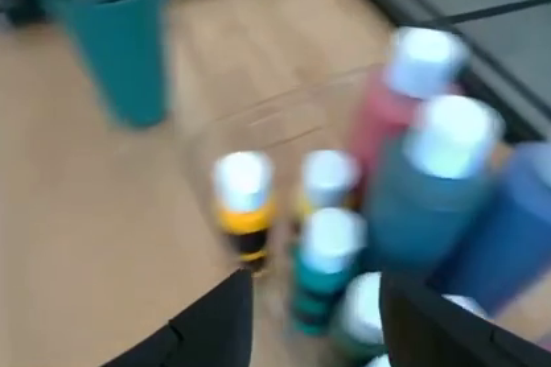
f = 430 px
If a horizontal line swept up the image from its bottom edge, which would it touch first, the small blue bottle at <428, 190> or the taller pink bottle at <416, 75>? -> the small blue bottle
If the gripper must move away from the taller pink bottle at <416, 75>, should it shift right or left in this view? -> left
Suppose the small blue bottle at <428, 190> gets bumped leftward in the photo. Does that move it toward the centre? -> yes
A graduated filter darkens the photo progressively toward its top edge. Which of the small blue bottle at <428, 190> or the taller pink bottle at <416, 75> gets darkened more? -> the taller pink bottle
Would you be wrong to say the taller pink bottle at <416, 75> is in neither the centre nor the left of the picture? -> no
